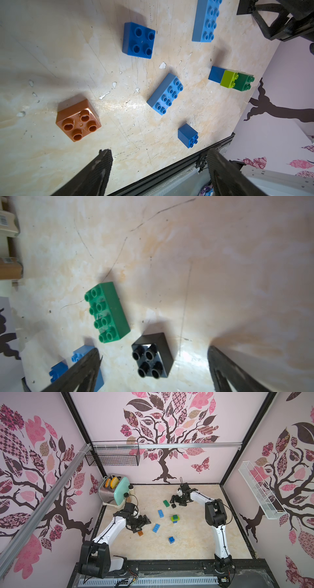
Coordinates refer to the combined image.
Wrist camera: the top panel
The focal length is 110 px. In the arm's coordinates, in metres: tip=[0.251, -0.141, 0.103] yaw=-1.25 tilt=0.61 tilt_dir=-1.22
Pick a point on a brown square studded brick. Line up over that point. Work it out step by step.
Brown square studded brick: at (78, 120)
Where the gripper would land: (122, 106)
Gap right in the image ~ -0.053 m
Gap up in the image ~ 0.011 m, after correcting for the viewing angle (in raw pixels, the point is below the landing spot)
Image right, in the arm's axes = (cos(yaw), sin(yaw)) = (cos(-1.25), sin(-1.25)) = (0.315, -0.949)
Image up, in the arm's axes = (-sin(yaw), cos(yaw)) = (0.949, 0.315)
Move = gap right * image right + gap up * image up = -0.053 * (0.315, -0.949) + 0.011 * (0.949, 0.315) = (-0.006, 0.054) m
Goal = tip + move = (0.251, -0.141) + (-0.006, 0.054) = (0.245, -0.087) m
Distance to move = sqrt((-0.006)**2 + 0.054**2) = 0.054 m
Lined up to begin with (within 0.02 m)? 0.054 >= 0.02, so no
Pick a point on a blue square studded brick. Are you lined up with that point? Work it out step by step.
Blue square studded brick: at (138, 40)
Where the gripper would land: (122, 106)
Gap right in the image ~ 0.022 m
Gap up in the image ~ 0.083 m
Image right, in the arm's axes = (cos(yaw), sin(yaw)) = (cos(-1.25), sin(-1.25)) = (0.315, -0.949)
Image up, in the arm's axes = (-sin(yaw), cos(yaw)) = (0.949, 0.315)
Move = gap right * image right + gap up * image up = 0.022 * (0.315, -0.949) + 0.083 * (0.949, 0.315) = (0.086, 0.005) m
Goal = tip + move = (0.251, -0.141) + (0.086, 0.005) = (0.337, -0.136) m
Distance to move = sqrt(0.086**2 + 0.005**2) = 0.086 m
Lined up (within 0.02 m)? 0.086 >= 0.02, so no
